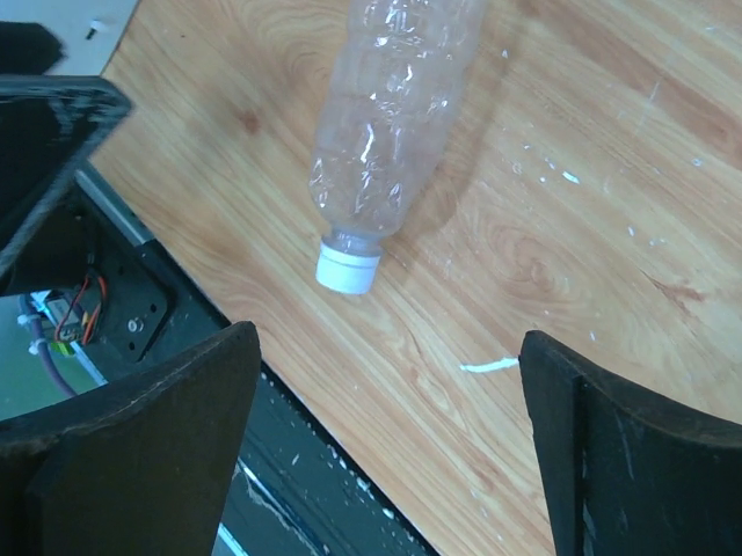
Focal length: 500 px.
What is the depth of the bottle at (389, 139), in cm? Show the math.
True span: about 6.1 cm
Edge pixels: (319, 121), (442, 154)
Span in the image = sqrt((442 - 319)^2 + (154 - 121)^2) = 127 px
Distance from the camera = focal length * true span / span in the image = 500 * 6.1 / 127 = 24.0 cm
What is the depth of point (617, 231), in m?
0.237
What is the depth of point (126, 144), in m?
0.358
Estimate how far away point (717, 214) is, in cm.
22.0
